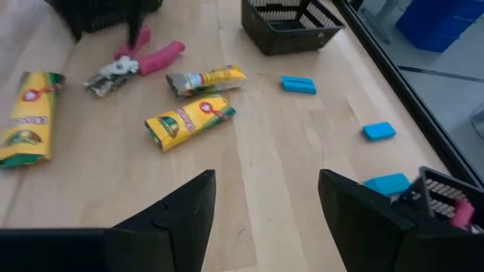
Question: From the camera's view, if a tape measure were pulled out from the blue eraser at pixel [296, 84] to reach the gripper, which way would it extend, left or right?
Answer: Left.

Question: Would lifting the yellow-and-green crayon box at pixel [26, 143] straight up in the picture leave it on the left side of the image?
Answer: Yes.

